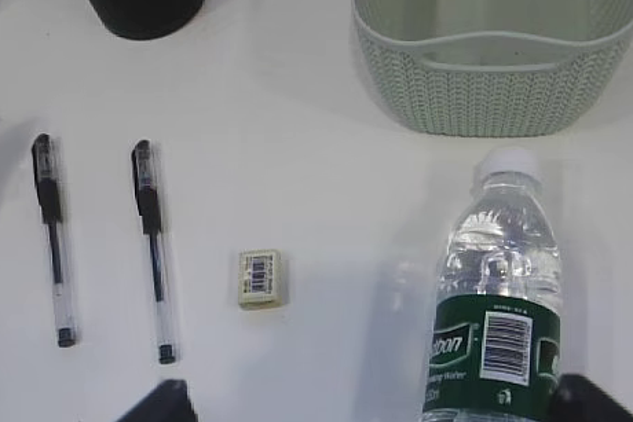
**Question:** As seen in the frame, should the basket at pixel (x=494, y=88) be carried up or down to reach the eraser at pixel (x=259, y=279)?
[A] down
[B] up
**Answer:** [A] down

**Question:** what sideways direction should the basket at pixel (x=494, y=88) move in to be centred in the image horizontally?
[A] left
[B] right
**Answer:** [A] left

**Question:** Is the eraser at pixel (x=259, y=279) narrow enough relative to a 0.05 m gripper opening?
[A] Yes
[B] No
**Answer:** [A] Yes

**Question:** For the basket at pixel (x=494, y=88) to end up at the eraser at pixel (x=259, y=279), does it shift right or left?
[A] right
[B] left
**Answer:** [B] left

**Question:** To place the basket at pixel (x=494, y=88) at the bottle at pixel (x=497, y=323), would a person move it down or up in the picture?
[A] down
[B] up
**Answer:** [A] down

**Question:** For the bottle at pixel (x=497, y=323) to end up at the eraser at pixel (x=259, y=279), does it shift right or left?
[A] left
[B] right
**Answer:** [A] left

